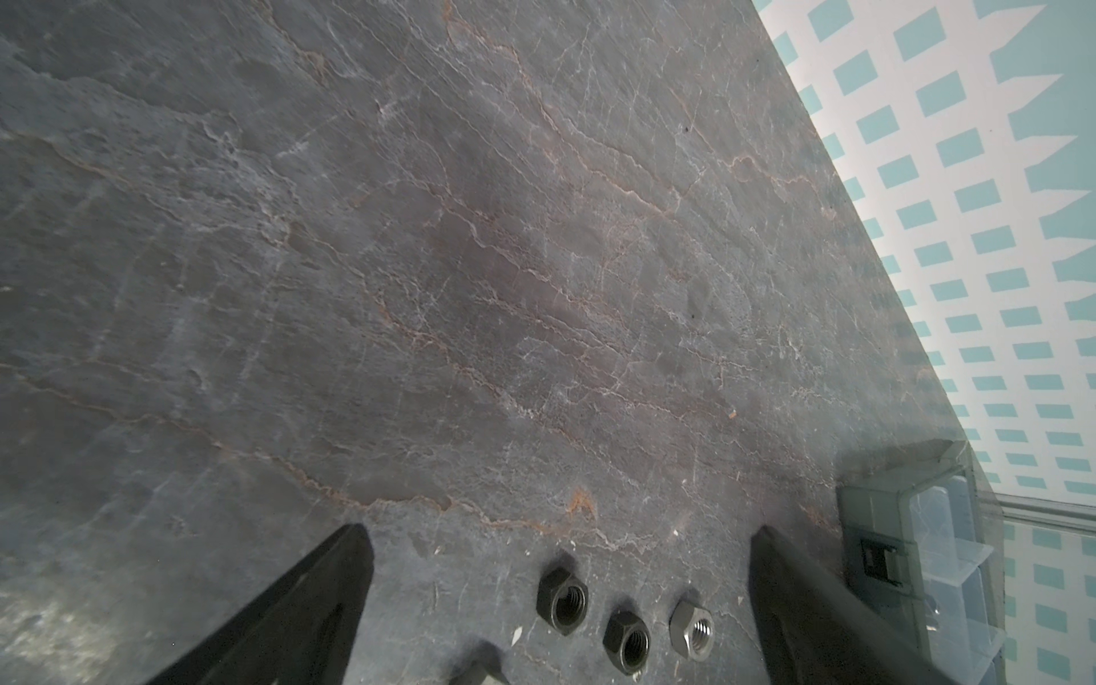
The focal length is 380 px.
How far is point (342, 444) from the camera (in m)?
0.142
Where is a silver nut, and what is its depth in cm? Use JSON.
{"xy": [691, 628], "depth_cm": 21.0}
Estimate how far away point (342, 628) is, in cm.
9.1
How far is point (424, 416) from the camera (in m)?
0.159
